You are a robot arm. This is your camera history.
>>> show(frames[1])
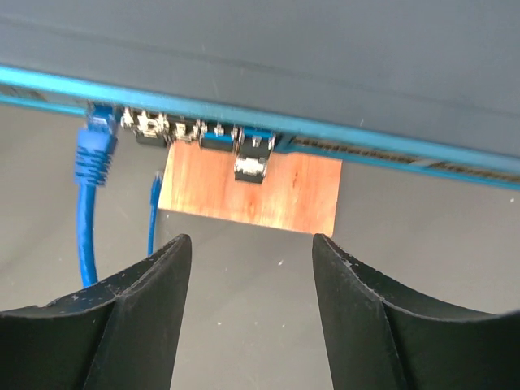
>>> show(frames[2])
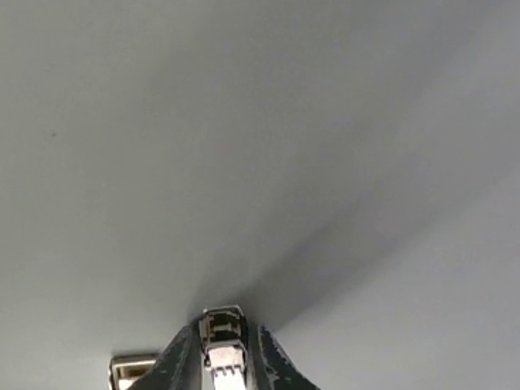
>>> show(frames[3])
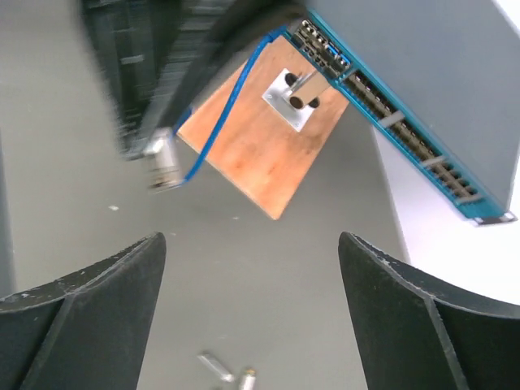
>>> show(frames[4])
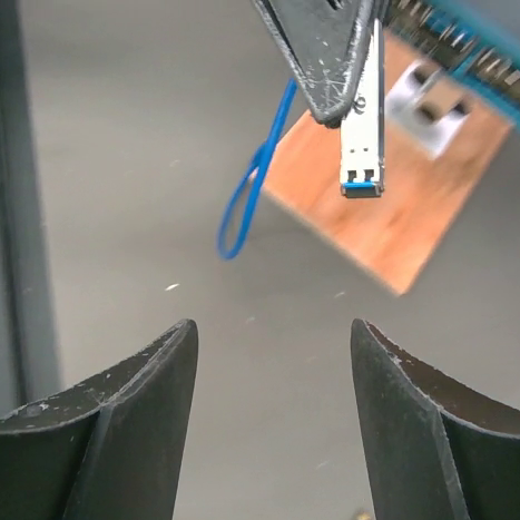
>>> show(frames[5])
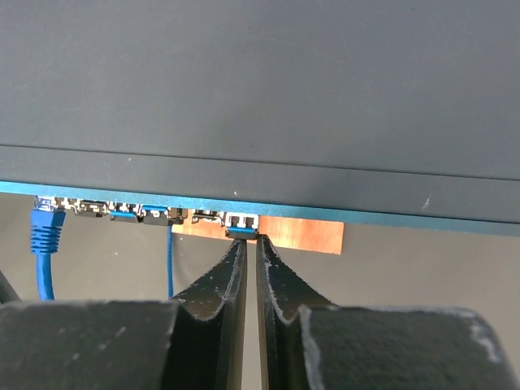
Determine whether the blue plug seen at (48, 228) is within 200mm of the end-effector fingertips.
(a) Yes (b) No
a
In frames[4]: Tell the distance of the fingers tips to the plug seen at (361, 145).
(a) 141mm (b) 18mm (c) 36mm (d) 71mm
d
